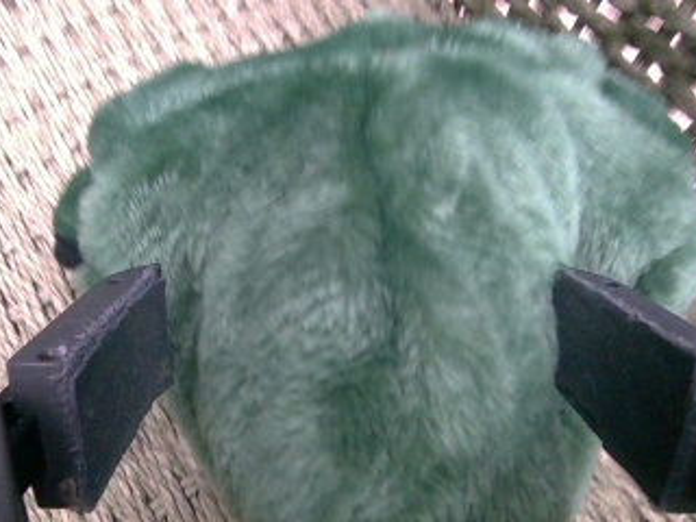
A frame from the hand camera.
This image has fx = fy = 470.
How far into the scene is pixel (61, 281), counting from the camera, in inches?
approximately 6.1 inches
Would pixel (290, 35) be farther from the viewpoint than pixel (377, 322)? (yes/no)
yes
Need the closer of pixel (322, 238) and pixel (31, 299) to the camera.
pixel (322, 238)
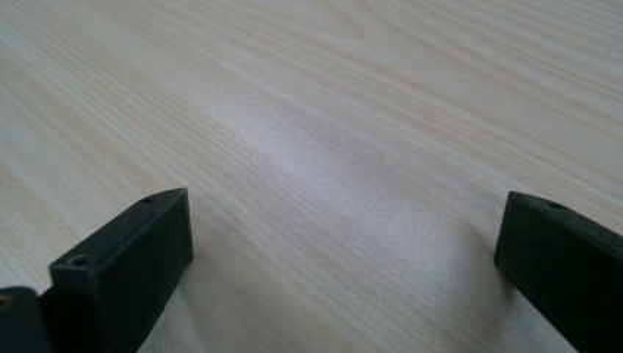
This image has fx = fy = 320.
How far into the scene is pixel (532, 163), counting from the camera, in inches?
approximately 4.4 inches
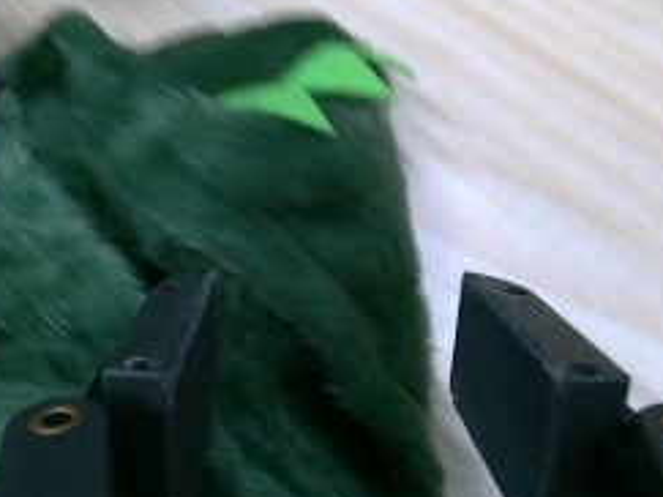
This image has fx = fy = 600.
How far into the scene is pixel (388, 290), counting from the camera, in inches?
approximately 3.8 inches
